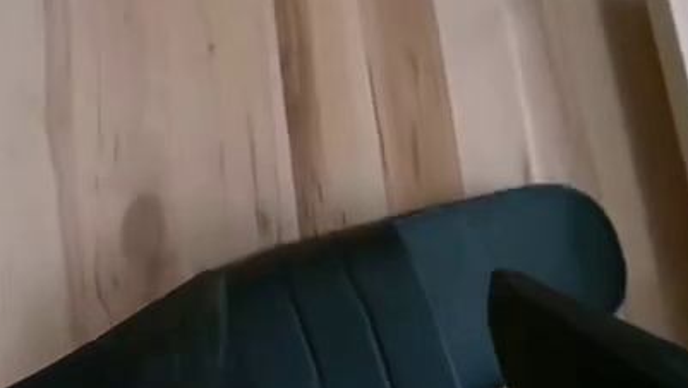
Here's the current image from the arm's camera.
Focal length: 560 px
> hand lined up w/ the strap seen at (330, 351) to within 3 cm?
no
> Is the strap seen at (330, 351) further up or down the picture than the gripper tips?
Down.
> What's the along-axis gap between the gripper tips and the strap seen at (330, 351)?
0.065 m forward.
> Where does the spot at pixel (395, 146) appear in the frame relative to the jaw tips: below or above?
Above.
